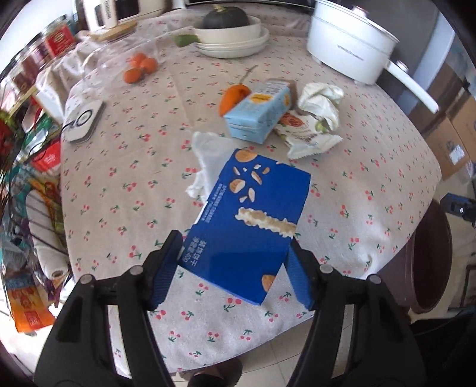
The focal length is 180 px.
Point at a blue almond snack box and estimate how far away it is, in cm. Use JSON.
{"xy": [237, 243], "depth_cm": 9.7}
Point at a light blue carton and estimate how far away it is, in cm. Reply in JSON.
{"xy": [250, 121], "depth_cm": 18.8}
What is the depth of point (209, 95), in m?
0.264
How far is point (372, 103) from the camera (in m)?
0.281
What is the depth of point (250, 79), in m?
0.287
